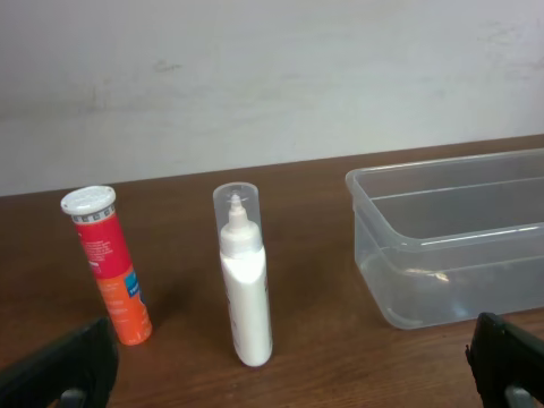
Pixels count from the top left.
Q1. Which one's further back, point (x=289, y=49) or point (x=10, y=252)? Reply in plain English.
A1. Point (x=289, y=49) is deeper.

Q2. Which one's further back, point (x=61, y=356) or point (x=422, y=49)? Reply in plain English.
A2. Point (x=422, y=49) is deeper.

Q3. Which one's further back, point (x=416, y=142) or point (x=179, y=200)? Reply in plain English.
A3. Point (x=416, y=142) is deeper.

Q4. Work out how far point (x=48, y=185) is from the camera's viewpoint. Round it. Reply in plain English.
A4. The depth is 61 cm.

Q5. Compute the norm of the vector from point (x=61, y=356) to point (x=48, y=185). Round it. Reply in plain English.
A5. approx 62 cm

